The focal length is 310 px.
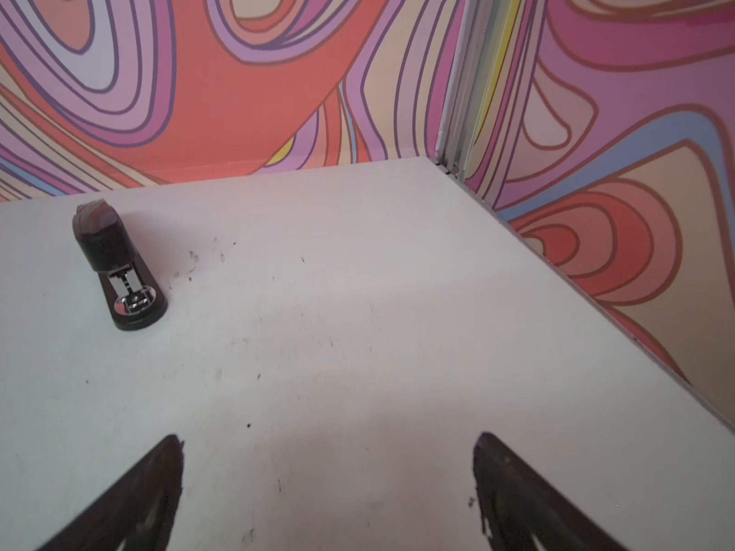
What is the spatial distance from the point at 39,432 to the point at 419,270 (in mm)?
274

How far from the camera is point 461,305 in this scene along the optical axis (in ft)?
0.814

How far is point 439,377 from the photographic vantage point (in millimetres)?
201

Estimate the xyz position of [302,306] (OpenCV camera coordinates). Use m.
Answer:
(-0.051, 0.023, 0.233)

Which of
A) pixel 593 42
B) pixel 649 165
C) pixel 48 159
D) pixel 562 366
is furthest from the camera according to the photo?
pixel 48 159

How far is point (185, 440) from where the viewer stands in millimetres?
156

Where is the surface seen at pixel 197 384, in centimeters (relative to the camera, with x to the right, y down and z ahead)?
(-10.6, 6.4, 17.9)

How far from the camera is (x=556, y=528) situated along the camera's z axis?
0.069 meters

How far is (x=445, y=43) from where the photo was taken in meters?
0.412

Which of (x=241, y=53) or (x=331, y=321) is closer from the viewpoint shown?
(x=331, y=321)

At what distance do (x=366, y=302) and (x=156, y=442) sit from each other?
0.518 feet

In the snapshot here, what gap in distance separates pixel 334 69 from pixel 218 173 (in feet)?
0.661

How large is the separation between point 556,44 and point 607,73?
65mm

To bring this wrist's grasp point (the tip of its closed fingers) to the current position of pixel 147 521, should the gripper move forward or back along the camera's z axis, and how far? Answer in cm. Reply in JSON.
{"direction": "back", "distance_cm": 2.3}

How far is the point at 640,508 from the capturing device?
0.163m

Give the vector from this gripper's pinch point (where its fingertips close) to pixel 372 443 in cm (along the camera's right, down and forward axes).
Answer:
(1.6, 3.4, 7.4)

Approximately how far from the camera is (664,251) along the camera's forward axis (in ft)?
0.898

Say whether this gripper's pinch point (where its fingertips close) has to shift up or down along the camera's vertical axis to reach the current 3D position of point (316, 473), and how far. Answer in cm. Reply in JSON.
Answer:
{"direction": "down", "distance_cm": 4.3}

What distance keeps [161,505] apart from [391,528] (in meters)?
0.105

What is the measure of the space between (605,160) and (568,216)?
0.058 meters

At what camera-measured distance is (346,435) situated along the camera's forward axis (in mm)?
169

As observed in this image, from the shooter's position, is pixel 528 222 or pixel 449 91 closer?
pixel 528 222

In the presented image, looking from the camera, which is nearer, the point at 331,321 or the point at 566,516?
the point at 566,516

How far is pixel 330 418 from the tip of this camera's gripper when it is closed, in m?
0.086

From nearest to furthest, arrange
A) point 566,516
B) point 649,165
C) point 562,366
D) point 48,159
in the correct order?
1. point 566,516
2. point 562,366
3. point 649,165
4. point 48,159

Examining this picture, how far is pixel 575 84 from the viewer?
12.54 inches

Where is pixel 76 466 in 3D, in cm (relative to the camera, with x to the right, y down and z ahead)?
(-15.1, 9.3, 14.0)
